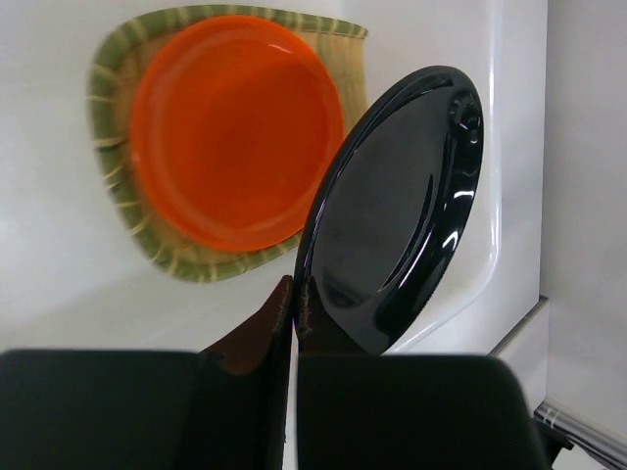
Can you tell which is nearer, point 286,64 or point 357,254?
point 357,254

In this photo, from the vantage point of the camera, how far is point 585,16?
50.4 cm

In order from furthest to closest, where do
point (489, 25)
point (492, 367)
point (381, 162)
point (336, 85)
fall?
point (336, 85)
point (489, 25)
point (381, 162)
point (492, 367)

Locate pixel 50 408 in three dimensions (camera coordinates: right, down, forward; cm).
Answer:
(-2.1, 1.4, 3.1)

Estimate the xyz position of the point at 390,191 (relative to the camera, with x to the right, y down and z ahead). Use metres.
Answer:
(0.034, -0.021, 0.173)

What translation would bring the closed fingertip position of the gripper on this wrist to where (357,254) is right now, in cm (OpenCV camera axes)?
(2.6, -1.0, 2.4)

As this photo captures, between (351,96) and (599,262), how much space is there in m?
0.570

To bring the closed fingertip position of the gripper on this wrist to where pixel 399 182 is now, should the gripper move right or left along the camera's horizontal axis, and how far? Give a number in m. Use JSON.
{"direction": "right", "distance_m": 0.045}

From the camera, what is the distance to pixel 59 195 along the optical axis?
0.747 ft

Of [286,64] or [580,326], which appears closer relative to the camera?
[286,64]

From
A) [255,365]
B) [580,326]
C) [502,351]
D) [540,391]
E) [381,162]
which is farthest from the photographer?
[540,391]

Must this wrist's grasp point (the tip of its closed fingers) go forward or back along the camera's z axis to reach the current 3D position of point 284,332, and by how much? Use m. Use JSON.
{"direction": "back", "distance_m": 0.057}

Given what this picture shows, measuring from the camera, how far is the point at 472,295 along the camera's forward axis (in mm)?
302

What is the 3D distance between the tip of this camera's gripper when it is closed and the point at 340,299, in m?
0.035

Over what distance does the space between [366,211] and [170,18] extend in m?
0.156

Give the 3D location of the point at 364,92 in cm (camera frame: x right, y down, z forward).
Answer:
(4.2, -12.0, 31.4)

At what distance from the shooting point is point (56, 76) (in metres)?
0.214

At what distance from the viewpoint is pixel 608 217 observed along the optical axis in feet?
1.932

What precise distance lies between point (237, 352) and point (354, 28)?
281mm

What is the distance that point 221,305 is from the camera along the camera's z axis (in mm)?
311

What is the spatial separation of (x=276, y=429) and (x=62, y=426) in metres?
0.046

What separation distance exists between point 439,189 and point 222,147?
0.140 meters

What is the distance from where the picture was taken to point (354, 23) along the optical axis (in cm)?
28.7

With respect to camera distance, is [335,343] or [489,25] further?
[489,25]

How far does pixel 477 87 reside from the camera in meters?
0.257

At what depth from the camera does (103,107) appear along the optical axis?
0.661ft

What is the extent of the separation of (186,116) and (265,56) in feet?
0.211
